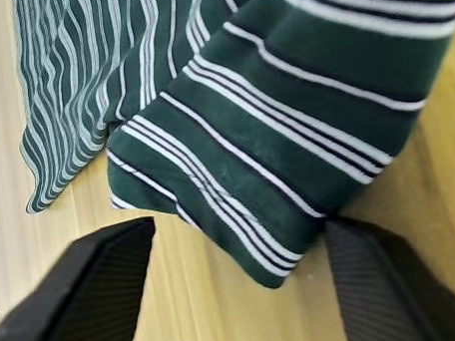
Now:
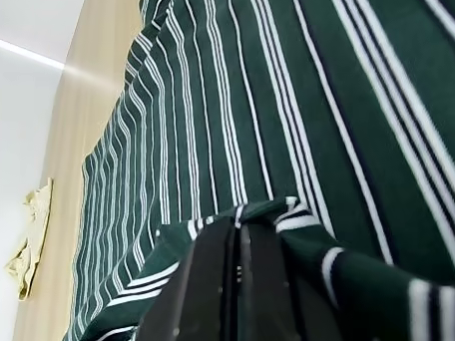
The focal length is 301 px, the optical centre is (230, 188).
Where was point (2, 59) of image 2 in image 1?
out of view
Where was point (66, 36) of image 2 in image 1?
out of view
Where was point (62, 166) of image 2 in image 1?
out of view
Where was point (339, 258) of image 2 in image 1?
on the gripper
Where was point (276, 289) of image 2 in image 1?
on the gripper
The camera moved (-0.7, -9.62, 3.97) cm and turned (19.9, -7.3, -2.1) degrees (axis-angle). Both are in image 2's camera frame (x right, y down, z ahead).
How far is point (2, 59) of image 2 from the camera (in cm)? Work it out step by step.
Match in image 1: out of view, so can't triangulate
Estimated depth ≈ 80.9 cm
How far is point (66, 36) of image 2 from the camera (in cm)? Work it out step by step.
Match in image 1: out of view, so can't triangulate
Estimated depth ≈ 84.1 cm
